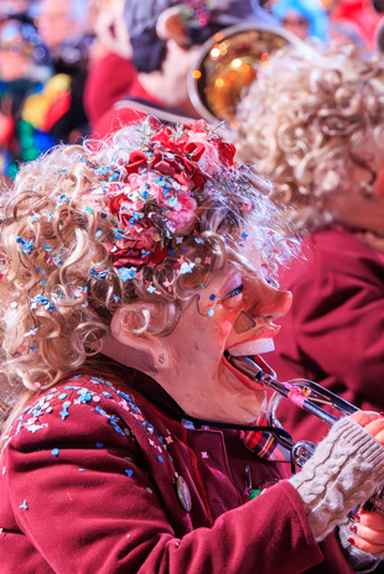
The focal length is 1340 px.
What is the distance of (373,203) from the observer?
2728 mm

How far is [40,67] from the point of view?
24.8ft

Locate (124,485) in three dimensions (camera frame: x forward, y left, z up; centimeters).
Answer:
(159, 8, -24)

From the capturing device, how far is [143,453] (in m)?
1.65

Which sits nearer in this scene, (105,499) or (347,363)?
(105,499)

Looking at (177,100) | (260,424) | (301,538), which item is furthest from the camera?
(177,100)

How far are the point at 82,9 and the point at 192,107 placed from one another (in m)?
6.08

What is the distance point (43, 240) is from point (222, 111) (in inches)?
70.2

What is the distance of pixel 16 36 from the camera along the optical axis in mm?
7761

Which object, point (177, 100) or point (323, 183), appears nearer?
point (323, 183)

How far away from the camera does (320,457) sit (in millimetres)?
1615

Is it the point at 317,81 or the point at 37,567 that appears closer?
the point at 37,567

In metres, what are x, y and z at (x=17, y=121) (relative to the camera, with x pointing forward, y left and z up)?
(7.08, 0.91, 0.86)

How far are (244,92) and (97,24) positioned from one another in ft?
9.01

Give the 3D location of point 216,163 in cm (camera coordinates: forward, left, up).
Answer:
(177, -3, 16)

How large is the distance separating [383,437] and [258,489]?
0.34m

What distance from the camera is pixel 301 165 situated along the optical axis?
269cm

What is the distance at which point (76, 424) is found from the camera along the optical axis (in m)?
1.61

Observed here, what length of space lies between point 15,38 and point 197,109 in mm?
4497

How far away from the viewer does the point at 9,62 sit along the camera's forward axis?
759 cm

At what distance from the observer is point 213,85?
136 inches

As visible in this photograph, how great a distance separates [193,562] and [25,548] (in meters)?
0.25

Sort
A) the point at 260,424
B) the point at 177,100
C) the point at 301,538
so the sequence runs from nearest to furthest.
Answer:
the point at 301,538, the point at 260,424, the point at 177,100
